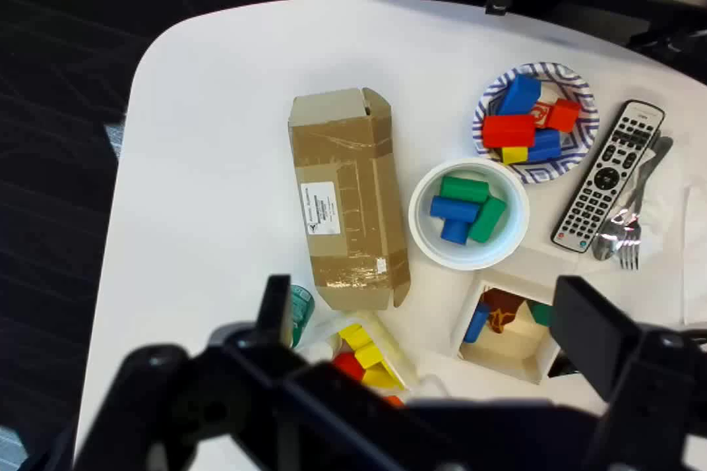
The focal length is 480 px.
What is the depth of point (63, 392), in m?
1.975
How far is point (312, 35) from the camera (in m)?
0.662
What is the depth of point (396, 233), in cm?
68.1
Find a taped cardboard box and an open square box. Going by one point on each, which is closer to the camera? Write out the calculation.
Taped cardboard box: at (355, 208), depth ≈ 65.9 cm
Open square box: at (507, 347), depth ≈ 73.6 cm
Compare the depths: 65.9 < 73.6
Closer to the camera: taped cardboard box
